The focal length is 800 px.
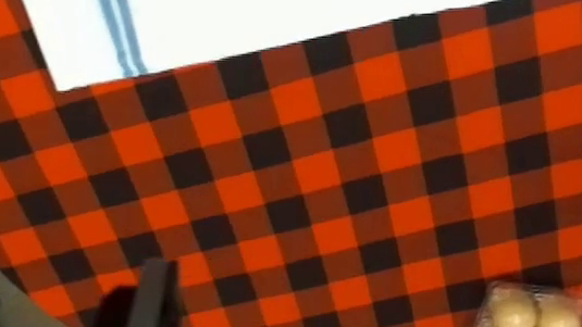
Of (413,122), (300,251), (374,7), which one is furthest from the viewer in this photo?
(300,251)

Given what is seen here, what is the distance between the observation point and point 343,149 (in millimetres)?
781

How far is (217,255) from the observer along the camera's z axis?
0.84 m

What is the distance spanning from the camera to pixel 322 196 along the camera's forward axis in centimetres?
80.7

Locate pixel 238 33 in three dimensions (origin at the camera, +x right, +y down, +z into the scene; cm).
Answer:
(-4.7, -11.6, 71.6)

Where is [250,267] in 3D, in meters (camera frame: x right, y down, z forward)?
(-0.044, 0.112, 0.849)

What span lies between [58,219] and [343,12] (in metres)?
0.36

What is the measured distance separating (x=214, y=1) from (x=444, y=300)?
0.42 meters

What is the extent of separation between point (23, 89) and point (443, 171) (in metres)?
0.41

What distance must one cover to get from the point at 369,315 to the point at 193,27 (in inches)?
15.04

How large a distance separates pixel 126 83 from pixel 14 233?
21.7 cm

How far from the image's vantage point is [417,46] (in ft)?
2.40

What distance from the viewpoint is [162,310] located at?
13.4 centimetres

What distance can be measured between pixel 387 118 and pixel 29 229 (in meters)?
0.38

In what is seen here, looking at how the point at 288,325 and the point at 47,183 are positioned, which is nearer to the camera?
the point at 47,183

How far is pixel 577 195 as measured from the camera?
0.82m

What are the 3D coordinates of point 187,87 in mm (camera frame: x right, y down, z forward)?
(-97, -71, 743)

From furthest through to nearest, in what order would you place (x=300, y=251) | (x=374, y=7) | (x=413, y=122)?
(x=300, y=251) → (x=413, y=122) → (x=374, y=7)

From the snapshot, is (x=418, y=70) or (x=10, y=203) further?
(x=10, y=203)

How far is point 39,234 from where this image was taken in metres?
0.82

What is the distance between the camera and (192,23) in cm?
70.9

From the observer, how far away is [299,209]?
2.669 ft
